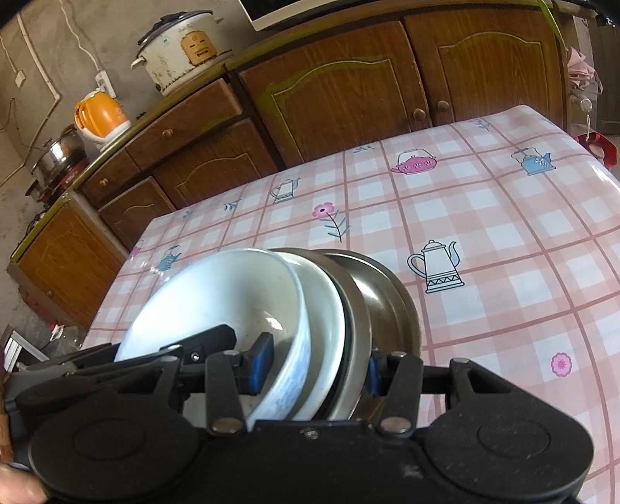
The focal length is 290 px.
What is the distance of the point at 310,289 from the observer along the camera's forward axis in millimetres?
133

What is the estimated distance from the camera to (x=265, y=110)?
579 mm

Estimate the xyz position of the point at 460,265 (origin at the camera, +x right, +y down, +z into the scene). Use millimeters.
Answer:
(138, -6, 242)

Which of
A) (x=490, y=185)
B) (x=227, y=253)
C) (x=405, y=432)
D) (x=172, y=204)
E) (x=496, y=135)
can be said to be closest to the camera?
(x=405, y=432)

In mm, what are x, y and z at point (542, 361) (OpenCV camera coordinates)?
(170, 66, 153)

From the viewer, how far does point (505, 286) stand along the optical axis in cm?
20.6

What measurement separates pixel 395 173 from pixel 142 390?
1.279 feet

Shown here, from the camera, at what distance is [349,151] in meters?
0.468

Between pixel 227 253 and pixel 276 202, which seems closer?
pixel 227 253

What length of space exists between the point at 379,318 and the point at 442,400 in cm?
7.9

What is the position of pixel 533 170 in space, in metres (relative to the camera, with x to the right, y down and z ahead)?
(0.280, -0.127, 0.266)

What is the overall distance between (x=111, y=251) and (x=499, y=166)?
1245 millimetres

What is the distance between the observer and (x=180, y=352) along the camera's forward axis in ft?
0.379

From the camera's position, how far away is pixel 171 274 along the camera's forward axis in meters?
0.438

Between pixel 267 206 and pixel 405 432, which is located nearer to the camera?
pixel 405 432

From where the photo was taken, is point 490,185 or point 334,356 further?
point 490,185

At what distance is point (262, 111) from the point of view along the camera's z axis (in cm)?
58.2

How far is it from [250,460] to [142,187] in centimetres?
93.7

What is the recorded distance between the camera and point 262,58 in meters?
0.483

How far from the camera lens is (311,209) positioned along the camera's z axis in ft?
1.292

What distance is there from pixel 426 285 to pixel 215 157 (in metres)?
0.649

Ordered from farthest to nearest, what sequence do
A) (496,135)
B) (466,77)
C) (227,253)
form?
(466,77), (496,135), (227,253)

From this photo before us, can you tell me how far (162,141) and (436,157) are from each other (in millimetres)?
657
